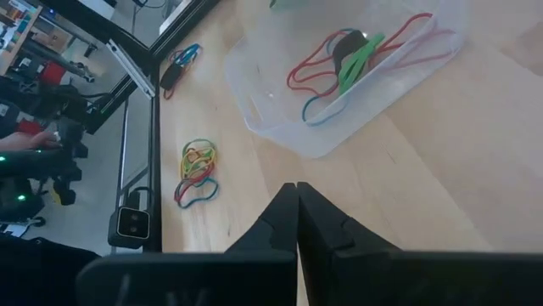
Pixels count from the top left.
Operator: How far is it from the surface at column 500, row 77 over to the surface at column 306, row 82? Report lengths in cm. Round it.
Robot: 18 cm
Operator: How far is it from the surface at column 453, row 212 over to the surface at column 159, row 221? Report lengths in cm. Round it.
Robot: 36 cm
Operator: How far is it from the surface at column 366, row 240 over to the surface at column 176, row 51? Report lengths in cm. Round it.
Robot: 65 cm
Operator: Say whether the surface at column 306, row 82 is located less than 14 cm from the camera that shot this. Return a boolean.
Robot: False
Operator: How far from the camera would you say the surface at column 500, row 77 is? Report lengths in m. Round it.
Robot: 0.20 m
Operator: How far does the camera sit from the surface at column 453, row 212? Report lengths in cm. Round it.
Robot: 19 cm
